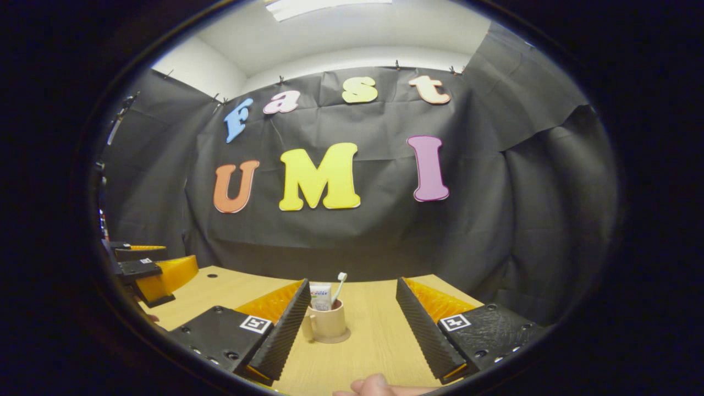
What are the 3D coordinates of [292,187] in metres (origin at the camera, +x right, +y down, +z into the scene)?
(-0.266, -0.078, 0.734)

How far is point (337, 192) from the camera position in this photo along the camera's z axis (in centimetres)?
70.3

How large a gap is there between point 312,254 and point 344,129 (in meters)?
0.661

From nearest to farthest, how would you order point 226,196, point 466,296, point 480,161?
1. point 466,296
2. point 480,161
3. point 226,196

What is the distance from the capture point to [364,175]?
0.703 m

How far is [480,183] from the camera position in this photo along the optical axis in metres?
0.637

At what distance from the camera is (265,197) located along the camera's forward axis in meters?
0.736

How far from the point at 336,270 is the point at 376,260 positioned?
0.167 m

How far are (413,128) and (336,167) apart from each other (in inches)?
16.54

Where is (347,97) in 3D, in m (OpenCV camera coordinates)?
(-0.030, -0.686, 0.830)

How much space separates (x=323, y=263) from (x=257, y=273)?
1.099 ft

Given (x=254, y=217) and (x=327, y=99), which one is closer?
(x=254, y=217)

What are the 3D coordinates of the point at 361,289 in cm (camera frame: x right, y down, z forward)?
(2.8, 34.9, 56.2)

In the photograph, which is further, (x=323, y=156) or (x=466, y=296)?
(x=323, y=156)

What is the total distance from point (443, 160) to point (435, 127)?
0.670ft

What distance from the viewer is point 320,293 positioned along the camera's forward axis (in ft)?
0.916

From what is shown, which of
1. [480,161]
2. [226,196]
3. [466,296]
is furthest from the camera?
[226,196]

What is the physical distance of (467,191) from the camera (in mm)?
649

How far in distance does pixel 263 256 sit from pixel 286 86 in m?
1.227

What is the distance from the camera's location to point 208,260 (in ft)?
2.272

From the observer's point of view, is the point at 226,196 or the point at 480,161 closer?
the point at 480,161

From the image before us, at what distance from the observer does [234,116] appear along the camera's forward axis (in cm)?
90.9

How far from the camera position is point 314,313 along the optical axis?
0.270 meters
